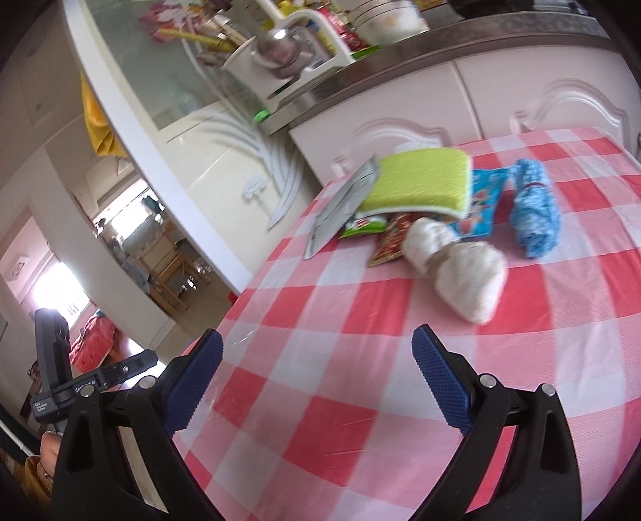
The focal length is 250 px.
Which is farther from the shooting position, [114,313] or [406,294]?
[114,313]

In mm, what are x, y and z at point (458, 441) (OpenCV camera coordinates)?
(76, 97, 89)

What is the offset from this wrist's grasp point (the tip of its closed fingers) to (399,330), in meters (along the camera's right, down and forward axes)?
(0.060, 0.015, 0.041)

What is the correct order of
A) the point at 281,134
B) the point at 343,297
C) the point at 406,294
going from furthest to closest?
1. the point at 281,134
2. the point at 343,297
3. the point at 406,294

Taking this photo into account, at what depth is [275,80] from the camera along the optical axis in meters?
0.392

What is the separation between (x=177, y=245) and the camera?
2158 millimetres

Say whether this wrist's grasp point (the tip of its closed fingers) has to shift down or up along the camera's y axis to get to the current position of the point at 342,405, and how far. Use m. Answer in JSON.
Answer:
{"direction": "down", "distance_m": 0.063}

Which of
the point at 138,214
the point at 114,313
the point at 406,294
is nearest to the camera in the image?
the point at 406,294

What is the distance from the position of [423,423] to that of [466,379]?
6.7 centimetres

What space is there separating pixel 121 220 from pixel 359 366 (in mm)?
5013

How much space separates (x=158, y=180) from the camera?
37.7 cm

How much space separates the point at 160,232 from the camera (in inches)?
74.57

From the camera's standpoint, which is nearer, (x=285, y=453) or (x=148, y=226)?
(x=285, y=453)

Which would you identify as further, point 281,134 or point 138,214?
point 138,214

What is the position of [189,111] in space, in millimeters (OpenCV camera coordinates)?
(-301, -355, 442)

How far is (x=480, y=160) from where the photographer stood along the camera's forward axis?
26.6 cm

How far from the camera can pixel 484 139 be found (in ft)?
1.039

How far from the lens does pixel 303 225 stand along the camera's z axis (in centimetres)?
42.3

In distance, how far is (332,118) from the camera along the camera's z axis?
452 millimetres

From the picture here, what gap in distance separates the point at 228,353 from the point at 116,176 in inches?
212.89

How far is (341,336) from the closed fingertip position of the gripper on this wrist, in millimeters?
75

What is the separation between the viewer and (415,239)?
0.598ft

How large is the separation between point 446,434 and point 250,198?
22.89 inches

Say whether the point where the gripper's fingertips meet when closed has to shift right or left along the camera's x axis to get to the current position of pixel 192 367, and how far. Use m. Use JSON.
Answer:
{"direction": "left", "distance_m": 0.049}

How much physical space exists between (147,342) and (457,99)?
105.91 inches

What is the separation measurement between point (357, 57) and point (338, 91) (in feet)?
0.272

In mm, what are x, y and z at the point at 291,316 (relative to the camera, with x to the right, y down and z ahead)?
(-27, 58, 254)
